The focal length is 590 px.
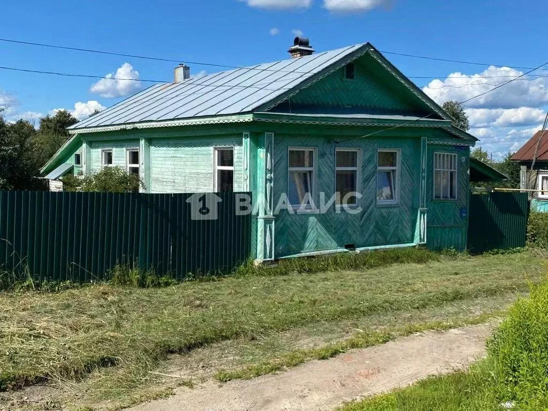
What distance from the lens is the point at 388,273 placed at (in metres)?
12.4

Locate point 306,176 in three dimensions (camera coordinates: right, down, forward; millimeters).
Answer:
(713, -632, 12797)

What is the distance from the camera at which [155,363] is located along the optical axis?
21.7 feet

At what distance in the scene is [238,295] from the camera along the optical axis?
32.4 feet

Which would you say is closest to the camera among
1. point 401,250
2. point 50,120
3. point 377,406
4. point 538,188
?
point 377,406

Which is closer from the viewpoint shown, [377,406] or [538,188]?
[377,406]

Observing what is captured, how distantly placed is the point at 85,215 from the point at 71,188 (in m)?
6.33

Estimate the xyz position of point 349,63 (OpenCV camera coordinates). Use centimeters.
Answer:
(176, -329, 1372)

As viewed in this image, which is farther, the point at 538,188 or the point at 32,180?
the point at 538,188

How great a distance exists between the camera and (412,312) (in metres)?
9.39

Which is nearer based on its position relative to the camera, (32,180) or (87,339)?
(87,339)

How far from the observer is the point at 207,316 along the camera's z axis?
8.28 meters

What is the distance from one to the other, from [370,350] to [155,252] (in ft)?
15.7

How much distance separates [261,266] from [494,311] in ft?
14.6

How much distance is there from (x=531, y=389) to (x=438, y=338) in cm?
291

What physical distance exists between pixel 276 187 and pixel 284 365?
18.9 feet

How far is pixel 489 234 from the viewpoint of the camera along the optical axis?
16.6 metres

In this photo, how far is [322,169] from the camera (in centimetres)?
1289

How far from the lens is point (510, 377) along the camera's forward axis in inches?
213

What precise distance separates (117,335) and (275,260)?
532 centimetres

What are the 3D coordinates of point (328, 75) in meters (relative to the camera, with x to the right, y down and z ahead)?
(1.24, -2.93, 13.32)

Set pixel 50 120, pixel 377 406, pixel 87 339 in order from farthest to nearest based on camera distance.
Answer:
1. pixel 50 120
2. pixel 87 339
3. pixel 377 406

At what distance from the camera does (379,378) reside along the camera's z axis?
646 centimetres
